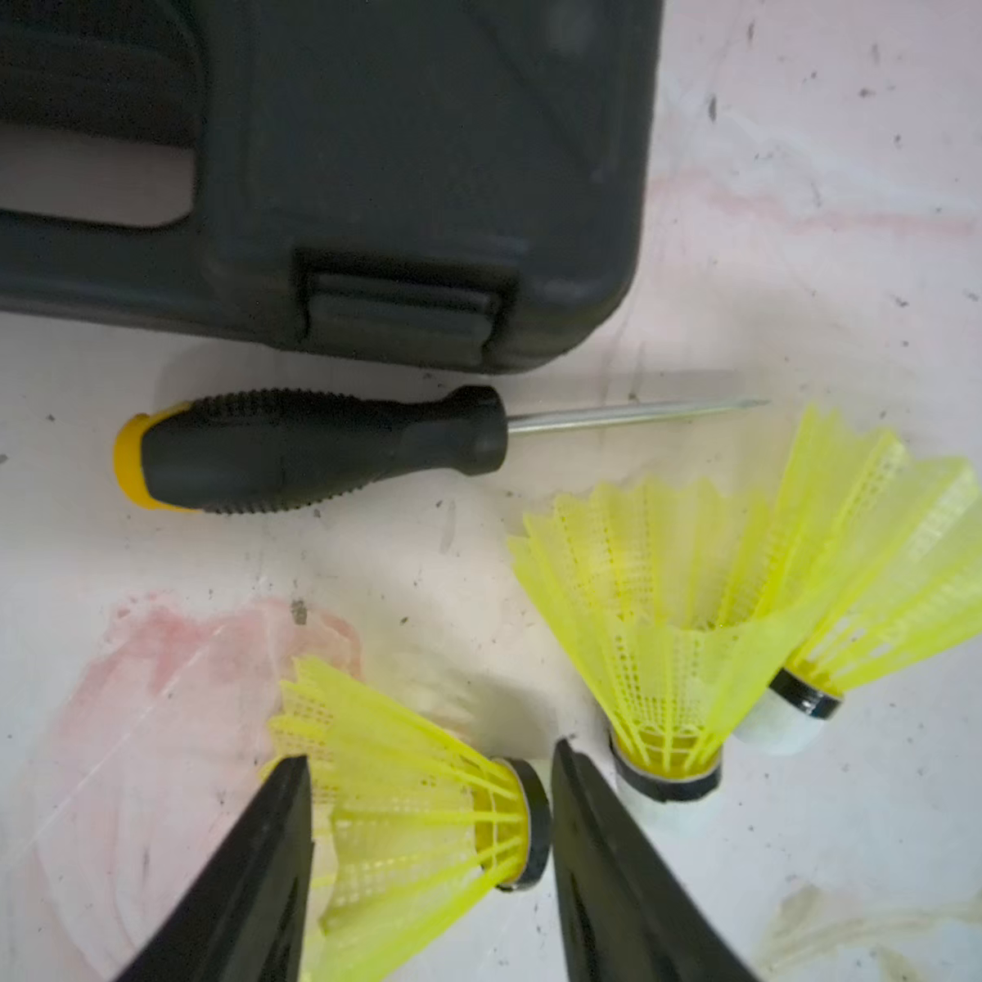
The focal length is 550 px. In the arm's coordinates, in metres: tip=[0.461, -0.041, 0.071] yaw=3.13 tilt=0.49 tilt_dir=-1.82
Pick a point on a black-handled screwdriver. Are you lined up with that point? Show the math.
Black-handled screwdriver: at (272, 448)
Going straight down, the gripper lands at: (409, 682)
Error right in the picture ≈ -0.031 m
Error up in the picture ≈ 0.057 m
Picture right, in the arm's axes = (cos(yaw), sin(yaw)) = (cos(3.13), sin(3.13)) = (-1.000, 0.012)
Picture up, in the arm's axes = (-sin(yaw), cos(yaw)) = (-0.012, -1.000)
Move = error right * picture right + error up * picture up = -0.031 * (-1.000, 0.012) + 0.057 * (-0.012, -1.000) = (0.030, -0.057) m
New position = tip + move = (0.461, -0.041) + (0.030, -0.057) = (0.491, -0.098) m
Length of the move = sqrt(0.030^2 + (-0.057)^2) = 0.064 m
Lined up (within 0.02 m)? 0.064 >= 0.02, so no
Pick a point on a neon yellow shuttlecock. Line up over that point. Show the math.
Neon yellow shuttlecock: at (441, 823)
Going straight down, the gripper lands at: (409, 682)
Error right in the picture ≈ 0.004 m
Error up in the picture ≈ -0.018 m
Picture right, in the arm's axes = (cos(yaw), sin(yaw)) = (cos(3.13), sin(3.13)) = (-1.000, 0.012)
Picture up, in the arm's axes = (-sin(yaw), cos(yaw)) = (-0.012, -1.000)
Move = error right * picture right + error up * picture up = 0.004 * (-1.000, 0.012) + (-0.018) * (-0.012, -1.000) = (-0.004, 0.018) m
New position = tip + move = (0.461, -0.041) + (-0.004, 0.018) = (0.457, -0.023) m
Length of the move = sqrt((-0.004)^2 + 0.018^2) = 0.018 m
Already lined up (within 0.02 m)? 0.018 < 0.02, so yes
